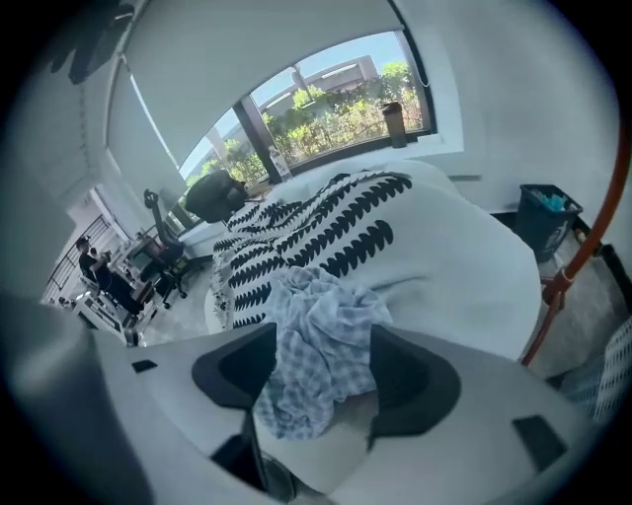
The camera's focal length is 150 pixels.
### Which is farther from the spot the photo was taken from, the point at column 417, row 314 or the point at column 237, row 206?
A) the point at column 237, row 206 B) the point at column 417, row 314
A

### Quick one: how much further out is the point at column 204, row 185 than the point at column 375, row 253?
A) 185 millimeters B) 854 millimeters C) 309 millimeters D) 513 millimeters
D

### Give me the depth of the point at column 197, row 265.
A) 2479 millimeters B) 855 millimeters C) 1456 millimeters D) 502 millimeters
C

### The point at column 389, row 178: more than 600 millimeters from the lens or not?
A) Yes B) No
B

### What's the camera's distance to the point at column 259, row 145?
A) 2639 millimeters B) 1358 millimeters C) 699 millimeters D) 360 millimeters
C

